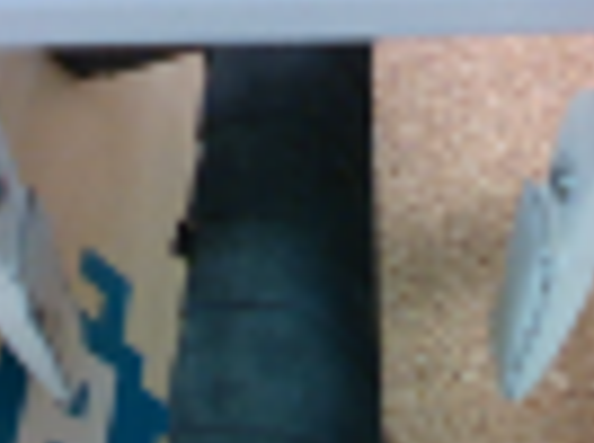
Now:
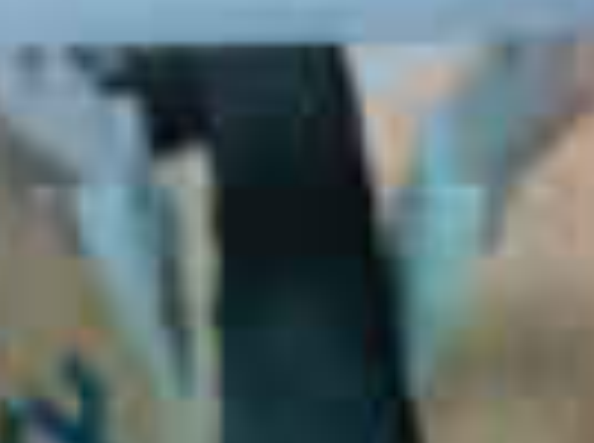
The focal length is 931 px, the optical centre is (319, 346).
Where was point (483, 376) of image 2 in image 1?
out of view
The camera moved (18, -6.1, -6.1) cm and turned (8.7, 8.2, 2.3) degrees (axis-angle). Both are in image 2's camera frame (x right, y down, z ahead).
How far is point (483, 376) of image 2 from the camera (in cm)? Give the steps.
In image 1: out of view, so can't triangulate
Estimated depth ~ 29.0 cm
